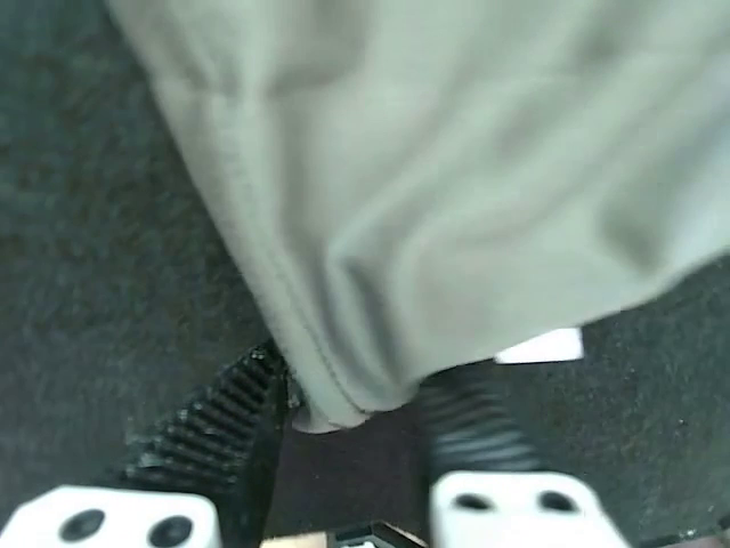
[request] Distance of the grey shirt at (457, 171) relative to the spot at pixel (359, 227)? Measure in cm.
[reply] about 2.4 cm
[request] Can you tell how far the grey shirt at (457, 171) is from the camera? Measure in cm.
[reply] about 11.0 cm
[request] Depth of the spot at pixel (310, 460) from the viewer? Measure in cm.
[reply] about 15.0 cm
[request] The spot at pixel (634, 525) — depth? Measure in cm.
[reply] about 17.2 cm
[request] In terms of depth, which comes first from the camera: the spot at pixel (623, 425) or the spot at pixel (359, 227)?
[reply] the spot at pixel (359, 227)
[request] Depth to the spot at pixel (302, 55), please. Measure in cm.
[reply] about 9.7 cm
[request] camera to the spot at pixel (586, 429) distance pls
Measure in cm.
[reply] about 14.8 cm
